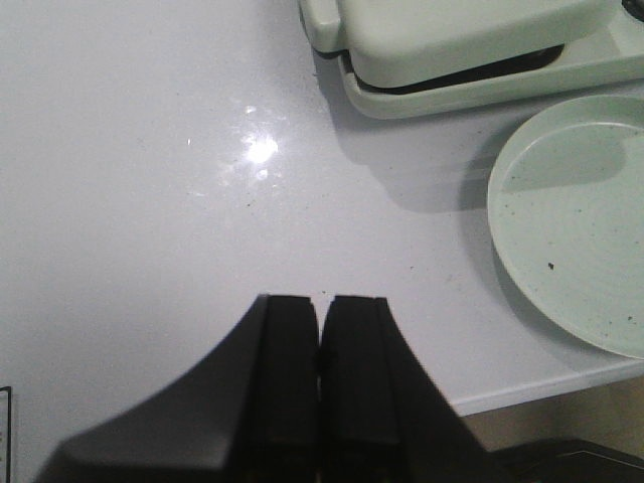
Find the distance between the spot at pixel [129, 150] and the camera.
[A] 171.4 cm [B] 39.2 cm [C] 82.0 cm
B
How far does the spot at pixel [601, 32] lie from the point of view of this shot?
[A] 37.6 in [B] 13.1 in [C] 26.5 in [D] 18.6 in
B
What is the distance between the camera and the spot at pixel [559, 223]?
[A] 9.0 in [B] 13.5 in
B
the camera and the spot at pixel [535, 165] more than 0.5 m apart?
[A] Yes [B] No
B
